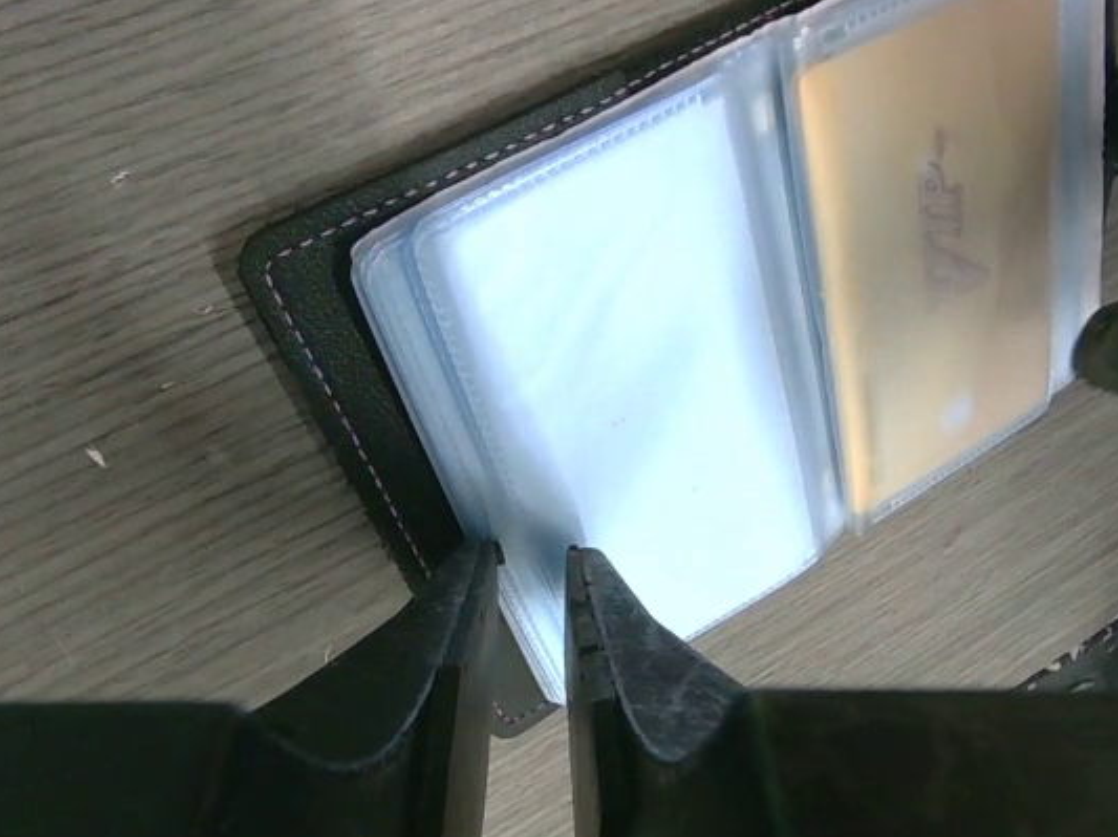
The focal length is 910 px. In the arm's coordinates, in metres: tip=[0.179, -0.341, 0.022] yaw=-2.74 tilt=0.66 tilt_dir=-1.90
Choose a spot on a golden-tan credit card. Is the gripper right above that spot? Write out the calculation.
Golden-tan credit card: at (932, 101)
Spot straight below the gripper: (525, 563)
Gap right in the image ~ 0.070 m
Gap up in the image ~ 0.070 m
Image right, in the arm's axes = (cos(yaw), sin(yaw)) = (cos(-2.74), sin(-2.74)) = (-0.920, -0.391)
Image up, in the arm's axes = (-sin(yaw), cos(yaw)) = (0.391, -0.920)
Move = gap right * image right + gap up * image up = 0.070 * (-0.920, -0.391) + 0.070 * (0.391, -0.920) = (-0.037, -0.092) m
Target = tip + move = (0.179, -0.341) + (-0.037, -0.092) = (0.142, -0.433) m
Distance to move = sqrt((-0.037)**2 + (-0.092)**2) = 0.099 m
Lined up (within 0.02 m)? 0.099 >= 0.02, so no
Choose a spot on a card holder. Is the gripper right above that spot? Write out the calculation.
Card holder: at (680, 82)
Spot straight below the gripper: (525, 563)
Gap right in the image ~ 0.022 m
Gap up in the image ~ 0.073 m
Image right, in the arm's axes = (cos(yaw), sin(yaw)) = (cos(-2.74), sin(-2.74)) = (-0.920, -0.391)
Image up, in the arm's axes = (-sin(yaw), cos(yaw)) = (0.391, -0.920)
Move = gap right * image right + gap up * image up = 0.022 * (-0.920, -0.391) + 0.073 * (0.391, -0.920) = (0.008, -0.076) m
Target = tip + move = (0.179, -0.341) + (0.008, -0.076) = (0.187, -0.417) m
Distance to move = sqrt(0.008**2 + (-0.076)**2) = 0.076 m
Lined up (within 0.02 m)? 0.076 >= 0.02, so no
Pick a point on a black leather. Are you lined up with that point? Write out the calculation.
Black leather: at (296, 254)
Spot straight below the gripper: (525, 563)
Gap right in the image ~ -0.032 m
Gap up in the image ~ 0.053 m
Image right, in the arm's axes = (cos(yaw), sin(yaw)) = (cos(-2.74), sin(-2.74)) = (-0.920, -0.391)
Image up, in the arm's axes = (-sin(yaw), cos(yaw)) = (0.391, -0.920)
Move = gap right * image right + gap up * image up = -0.032 * (-0.920, -0.391) + 0.053 * (0.391, -0.920) = (0.050, -0.036) m
Target = tip + move = (0.179, -0.341) + (0.050, -0.036) = (0.229, -0.377) m
Distance to move = sqrt(0.050**2 + (-0.036)**2) = 0.062 m
Lined up (within 0.02 m)? 0.062 >= 0.02, so no
